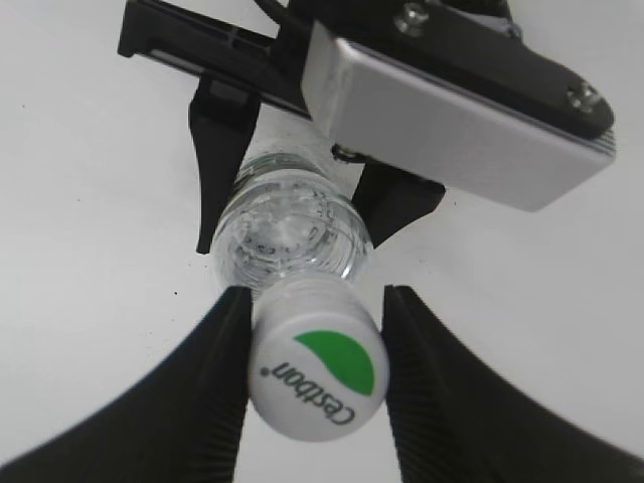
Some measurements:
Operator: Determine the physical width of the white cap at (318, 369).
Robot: 28 mm
